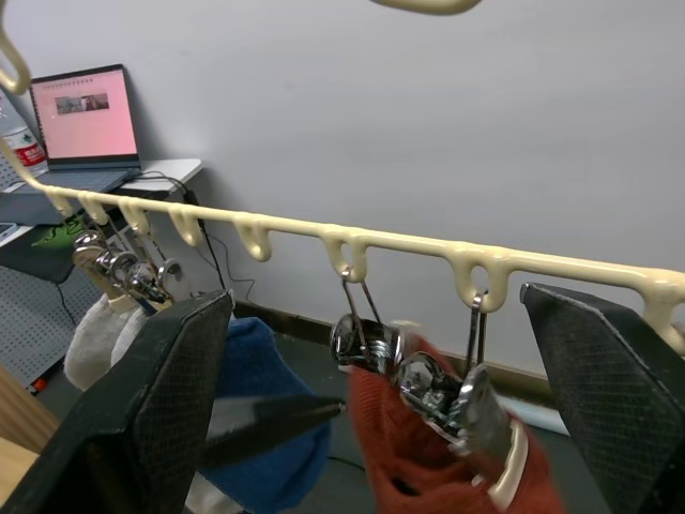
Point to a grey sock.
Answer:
(96,337)

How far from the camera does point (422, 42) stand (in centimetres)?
60.7

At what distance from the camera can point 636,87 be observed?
0.523 meters

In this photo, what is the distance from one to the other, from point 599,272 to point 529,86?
0.568 metres

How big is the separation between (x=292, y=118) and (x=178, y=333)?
0.778 m

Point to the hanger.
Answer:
(289, 230)

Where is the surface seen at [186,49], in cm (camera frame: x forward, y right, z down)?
(81.4, -30.7, -40.6)

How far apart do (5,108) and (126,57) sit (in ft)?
1.593

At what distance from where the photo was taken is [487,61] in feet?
1.914

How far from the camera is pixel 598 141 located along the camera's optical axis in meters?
0.582

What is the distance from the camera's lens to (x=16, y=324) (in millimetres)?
1214

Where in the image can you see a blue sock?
(263, 374)

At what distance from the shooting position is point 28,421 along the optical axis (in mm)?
407

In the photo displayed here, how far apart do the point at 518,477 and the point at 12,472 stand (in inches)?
17.46

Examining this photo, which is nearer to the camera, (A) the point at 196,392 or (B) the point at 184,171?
(A) the point at 196,392

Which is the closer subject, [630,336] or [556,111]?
[630,336]

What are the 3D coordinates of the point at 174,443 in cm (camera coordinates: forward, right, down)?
(7.0, -2.8, 3.2)

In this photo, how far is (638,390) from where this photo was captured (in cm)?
6.5

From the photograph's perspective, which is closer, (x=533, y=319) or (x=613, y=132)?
(x=533, y=319)

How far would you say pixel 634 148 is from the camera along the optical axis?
1.858 feet
